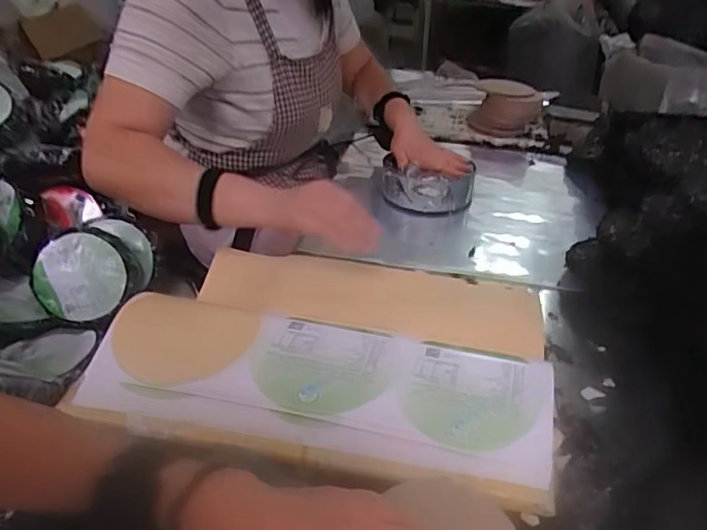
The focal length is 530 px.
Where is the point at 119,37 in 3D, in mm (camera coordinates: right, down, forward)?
(-290, -282, 766)

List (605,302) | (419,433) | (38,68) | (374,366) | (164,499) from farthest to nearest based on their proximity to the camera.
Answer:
(38,68)
(605,302)
(374,366)
(419,433)
(164,499)

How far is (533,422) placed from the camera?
1.668 feet

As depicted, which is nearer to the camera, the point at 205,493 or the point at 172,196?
the point at 205,493

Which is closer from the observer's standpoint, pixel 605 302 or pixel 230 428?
pixel 230 428

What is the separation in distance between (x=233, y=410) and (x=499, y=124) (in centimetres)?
103.6

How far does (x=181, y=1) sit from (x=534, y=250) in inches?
24.76

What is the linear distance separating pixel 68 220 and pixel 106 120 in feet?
1.348

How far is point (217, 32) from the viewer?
2.600 feet

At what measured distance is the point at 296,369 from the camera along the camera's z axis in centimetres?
55.9

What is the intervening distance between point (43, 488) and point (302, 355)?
28.6 centimetres

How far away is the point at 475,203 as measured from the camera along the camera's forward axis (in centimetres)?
103.2

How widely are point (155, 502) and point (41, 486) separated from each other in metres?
0.066

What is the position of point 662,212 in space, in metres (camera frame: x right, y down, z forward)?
(0.445, -0.075, 0.727)

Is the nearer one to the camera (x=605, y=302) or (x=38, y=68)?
(x=605, y=302)

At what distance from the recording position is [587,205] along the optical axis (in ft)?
3.367

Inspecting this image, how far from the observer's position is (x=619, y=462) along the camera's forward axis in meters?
0.516

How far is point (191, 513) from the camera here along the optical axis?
12.51 inches

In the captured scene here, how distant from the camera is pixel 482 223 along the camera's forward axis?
0.997 metres

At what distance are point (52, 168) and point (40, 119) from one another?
276mm

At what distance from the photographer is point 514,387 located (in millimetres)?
543

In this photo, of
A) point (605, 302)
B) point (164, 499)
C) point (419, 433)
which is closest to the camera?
point (164, 499)

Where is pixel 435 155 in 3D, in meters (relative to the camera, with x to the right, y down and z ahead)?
(0.164, -0.206, 1.049)
